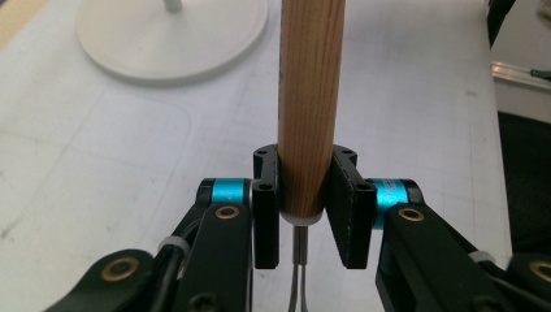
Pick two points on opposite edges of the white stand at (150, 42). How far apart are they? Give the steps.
Physical size ~ 18.1 cm
Endpoints: (81, 42), (256, 42)
Apparent size = 256 - 81 = 175 px
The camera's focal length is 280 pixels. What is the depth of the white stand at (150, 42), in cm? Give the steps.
Distance from the camera = focal length * physical size / apparent size = 280 * 18.1 / 175 = 29.0 cm
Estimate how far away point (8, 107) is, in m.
0.264
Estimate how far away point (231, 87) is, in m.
0.280
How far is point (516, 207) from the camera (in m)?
0.297
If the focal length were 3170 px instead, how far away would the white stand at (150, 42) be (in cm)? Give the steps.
Distance from the camera = focal length * physical size / apparent size = 3170 * 18.1 / 175 = 327.9 cm
